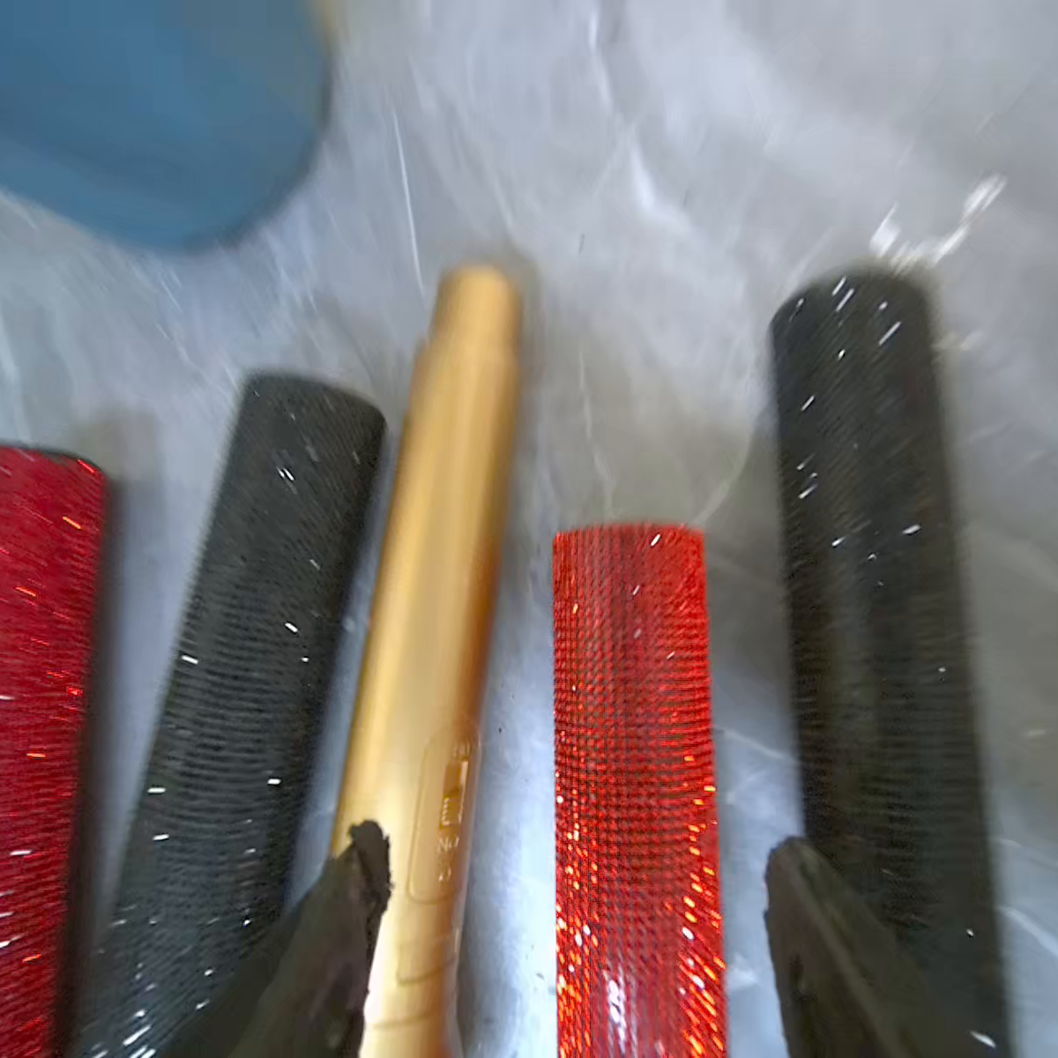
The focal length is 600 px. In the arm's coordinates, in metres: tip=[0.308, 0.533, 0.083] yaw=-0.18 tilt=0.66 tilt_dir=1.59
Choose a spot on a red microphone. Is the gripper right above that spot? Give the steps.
Red microphone: pixel (635, 733)
Where the gripper would land: (591, 810)
Gap right in the image ≈ 0.010 m
Gap up in the image ≈ 0.015 m
Image right, in the arm's axes = (cos(yaw), sin(yaw)) = (cos(-0.18), sin(-0.18)) = (0.984, -0.179)
Image up, in the arm's axes = (-sin(yaw), cos(yaw)) = (0.179, 0.984)
Move = gap right × image right + gap up × image up = 0.010 × (0.984, -0.179) + 0.015 × (0.179, 0.984) = (0.013, 0.013) m
New position = tip + move = (0.308, 0.533) + (0.013, 0.013) = (0.321, 0.546) m
Length of the move = √(0.013² + 0.013²) = 0.018 m
Lined up (within 0.02 m)? 0.018 < 0.02, so yes
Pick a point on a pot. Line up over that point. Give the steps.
Pot: pixel (115, 121)
Where the gripper would land: (591, 810)
Gap right in the image ≈ -0.117 m
Gap up in the image ≈ 0.153 m
Image right, in the arm's axes = (cos(yaw), sin(yaw)) = (cos(-0.18), sin(-0.18)) = (0.984, -0.179)
Image up, in the arm's axes = (-sin(yaw), cos(yaw)) = (0.179, 0.984)
Move = gap right × image right + gap up × image up = -0.117 × (0.984, -0.179) + 0.153 × (0.179, 0.984) = (-0.088, 0.171) m
New position = tip + move = (0.308, 0.533) + (-0.088, 0.171) = (0.220, 0.704) m
Length of the move = √((-0.088)² + 0.171²) = 0.192 m
Lined up to begin with (within 0.02 m)? 0.192 ≥ 0.02, so no
